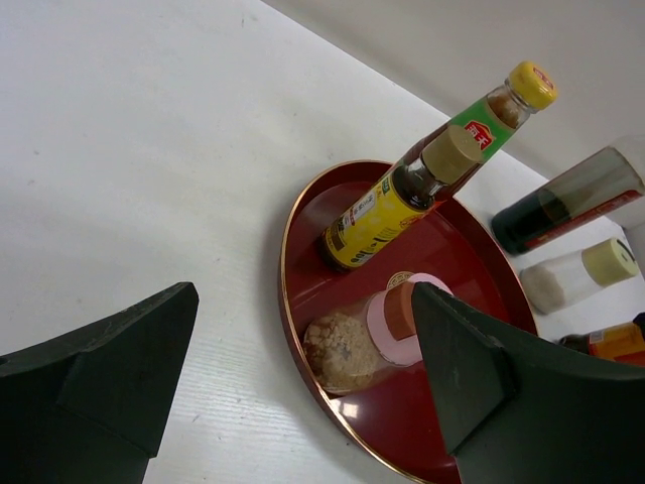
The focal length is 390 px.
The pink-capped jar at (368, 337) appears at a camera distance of 237 mm.
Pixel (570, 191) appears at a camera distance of 434 mm.
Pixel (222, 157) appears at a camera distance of 341 mm.
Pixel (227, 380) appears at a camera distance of 257 mm.
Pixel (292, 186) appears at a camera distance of 368 mm.
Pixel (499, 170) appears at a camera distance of 606 mm.
